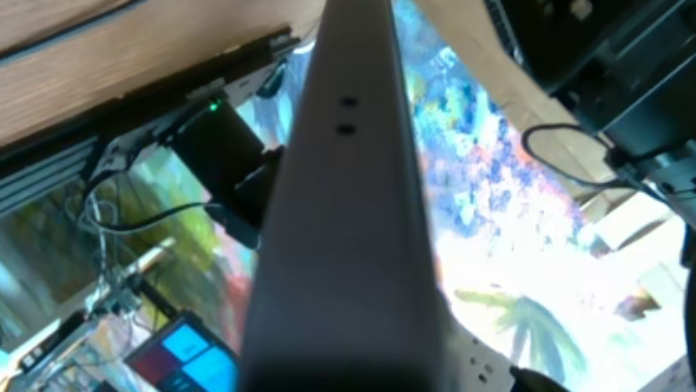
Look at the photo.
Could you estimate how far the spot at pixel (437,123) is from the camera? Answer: The spot at pixel (437,123) sits about 1003 millimetres away.
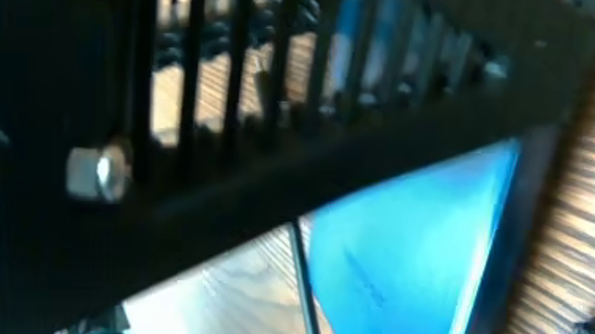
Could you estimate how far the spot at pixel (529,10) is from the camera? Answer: The spot at pixel (529,10) sits about 62 millimetres away.
